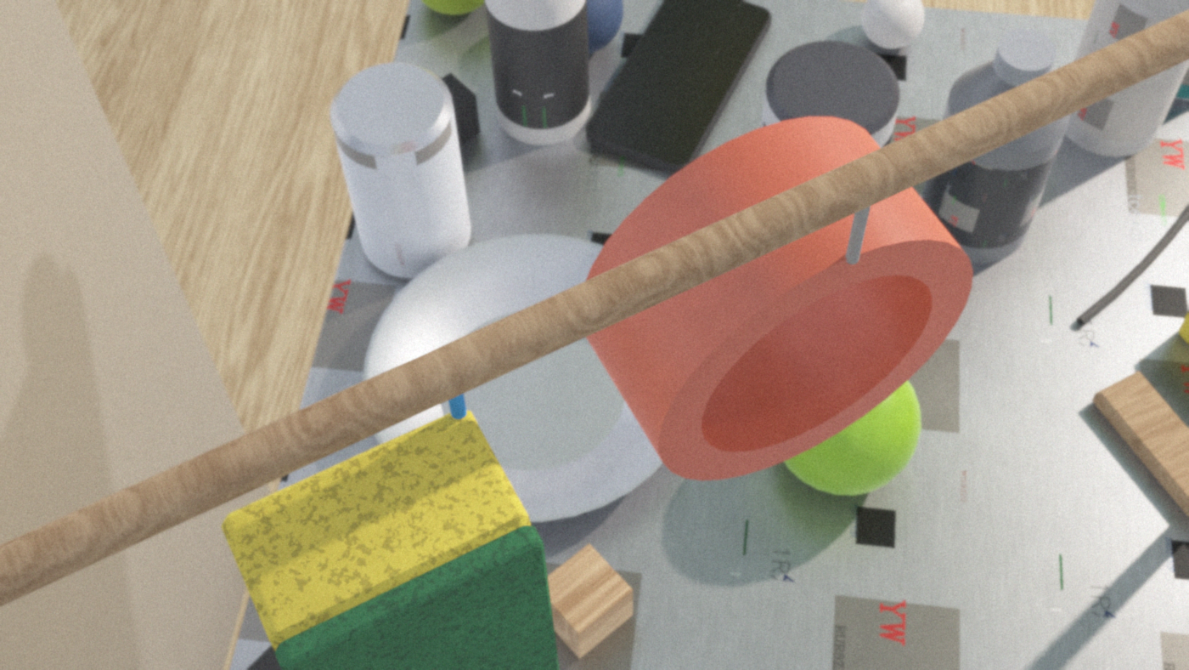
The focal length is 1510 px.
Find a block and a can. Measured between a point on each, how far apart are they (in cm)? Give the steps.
Block: pixel (588, 600), depth ≈ 75.2 cm
Can: pixel (402, 166), depth ≈ 80.9 cm
Difference in the image plane ≈ 24.4 cm
Depth difference = 80.9 − 75.2 = 5.7 cm
Straight-line distance = √(difference in the image plane² + depth difference²) = √(24.4² + 5.7²) = 25.1 cm
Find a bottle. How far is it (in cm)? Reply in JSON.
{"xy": [1006, 174], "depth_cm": 82.9}
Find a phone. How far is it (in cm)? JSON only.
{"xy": [678, 81], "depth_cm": 97.1}
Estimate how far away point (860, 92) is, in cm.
82.9
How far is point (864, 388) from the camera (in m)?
0.461
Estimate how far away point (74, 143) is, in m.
1.194
